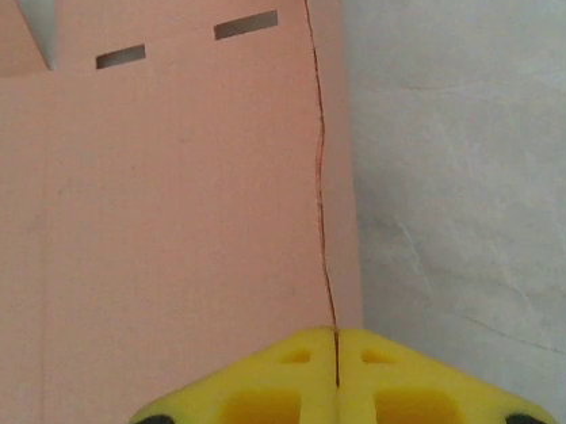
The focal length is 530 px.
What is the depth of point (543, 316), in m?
0.16
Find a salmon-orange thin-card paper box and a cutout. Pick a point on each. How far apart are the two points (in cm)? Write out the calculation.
Salmon-orange thin-card paper box: pixel (129, 213), depth ≈ 16.0 cm
Cutout: pixel (262, 20), depth ≈ 15.8 cm
Difference in the image plane ≈ 7.0 cm
Depth difference = 16.0 − 15.8 = 0.2 cm
Distance = √(difference in the image plane² + depth difference²) = √(7.0² + 0.2²) = 7.0 cm
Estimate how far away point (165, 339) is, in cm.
15.5
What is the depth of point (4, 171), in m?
0.17
